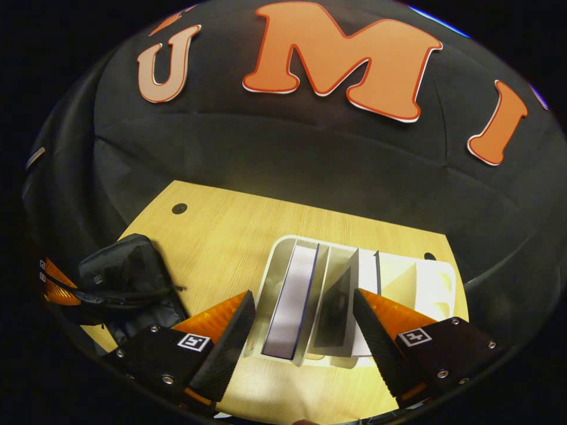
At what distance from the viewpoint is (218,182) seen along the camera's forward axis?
623 millimetres

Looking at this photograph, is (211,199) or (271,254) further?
(211,199)

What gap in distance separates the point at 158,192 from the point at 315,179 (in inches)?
28.10

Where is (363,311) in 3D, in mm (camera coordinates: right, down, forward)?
(58, 83, 114)

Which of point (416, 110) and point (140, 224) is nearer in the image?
point (416, 110)

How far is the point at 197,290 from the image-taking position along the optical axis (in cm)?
37.0

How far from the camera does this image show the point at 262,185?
581 millimetres

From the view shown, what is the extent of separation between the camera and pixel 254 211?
58.1cm

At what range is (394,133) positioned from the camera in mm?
312

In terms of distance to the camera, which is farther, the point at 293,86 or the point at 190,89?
the point at 190,89

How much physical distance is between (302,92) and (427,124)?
0.261 meters

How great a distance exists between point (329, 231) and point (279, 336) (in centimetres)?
41.8

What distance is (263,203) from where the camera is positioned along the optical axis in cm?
61.1

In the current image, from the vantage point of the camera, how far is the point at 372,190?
46.8 centimetres

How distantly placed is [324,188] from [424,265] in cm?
34.7

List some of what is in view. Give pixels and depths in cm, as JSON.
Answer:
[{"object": "bookshelf", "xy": [426, 283], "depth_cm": 22.6}]

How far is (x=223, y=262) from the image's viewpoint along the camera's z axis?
1.424 ft

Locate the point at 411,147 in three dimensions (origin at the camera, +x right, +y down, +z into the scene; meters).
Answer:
(0.270, -0.162, 0.322)
